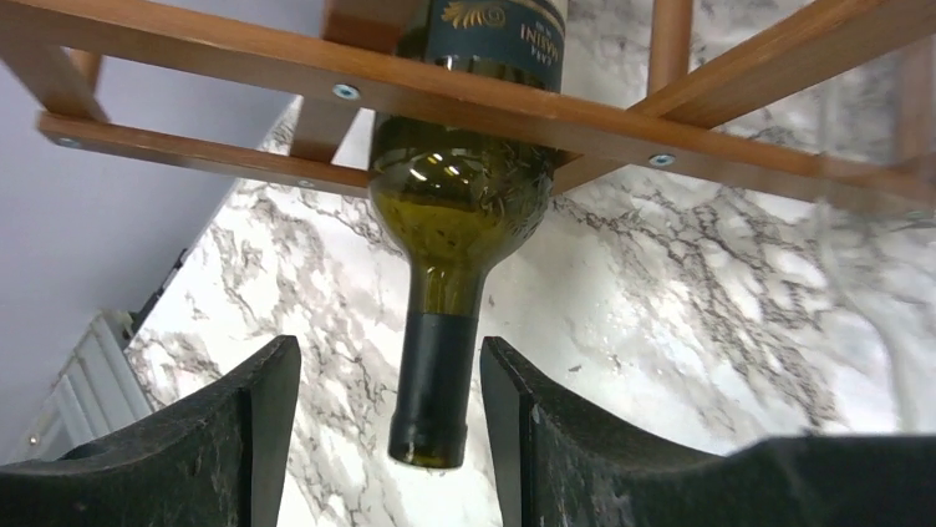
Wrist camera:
the wine bottle @ (458, 216) lateral offset from the gripper axis ... Right by 2 cm
sideways alignment to the wine rack @ (191, 41) ... Left by 5 cm
the wine bottle @ (458, 216) depth (from camera) ... 20 cm
the wine rack @ (191, 41) forward distance from tips along the tool axis ... 6 cm
